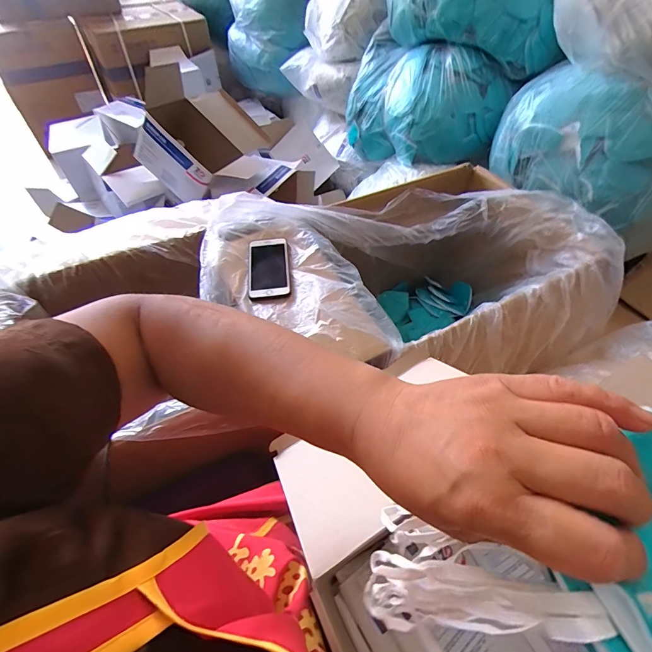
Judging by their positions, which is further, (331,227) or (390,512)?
(331,227)

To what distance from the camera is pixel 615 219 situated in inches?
39.10

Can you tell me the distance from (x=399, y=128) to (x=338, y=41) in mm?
543

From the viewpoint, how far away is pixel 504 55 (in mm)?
1163

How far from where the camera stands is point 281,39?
1.774m

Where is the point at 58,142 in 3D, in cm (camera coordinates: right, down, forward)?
(-113.6, -77.9, 155.7)

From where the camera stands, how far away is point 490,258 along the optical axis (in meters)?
1.048

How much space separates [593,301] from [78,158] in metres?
1.716

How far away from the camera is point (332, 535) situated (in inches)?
13.29

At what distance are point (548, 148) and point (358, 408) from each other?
1138mm

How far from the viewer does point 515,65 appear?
1177mm

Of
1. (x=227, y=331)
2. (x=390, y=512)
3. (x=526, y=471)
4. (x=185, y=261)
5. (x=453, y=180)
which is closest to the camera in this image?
(x=526, y=471)

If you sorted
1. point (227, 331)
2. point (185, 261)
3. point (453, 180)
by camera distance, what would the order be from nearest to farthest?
point (227, 331) → point (185, 261) → point (453, 180)

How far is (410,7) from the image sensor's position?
48.43 inches

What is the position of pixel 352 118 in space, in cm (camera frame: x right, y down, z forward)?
(10.6, -82.2, 144.9)

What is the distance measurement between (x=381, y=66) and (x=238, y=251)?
3.648ft

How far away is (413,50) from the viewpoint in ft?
4.260

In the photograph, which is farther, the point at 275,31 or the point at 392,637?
the point at 275,31

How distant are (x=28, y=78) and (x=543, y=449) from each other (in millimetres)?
2683

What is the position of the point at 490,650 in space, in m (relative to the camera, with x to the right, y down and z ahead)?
(0.154, 0.305, 0.344)

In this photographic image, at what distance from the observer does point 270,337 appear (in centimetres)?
26.0

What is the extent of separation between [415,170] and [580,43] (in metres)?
0.529

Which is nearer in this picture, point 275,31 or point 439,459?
point 439,459
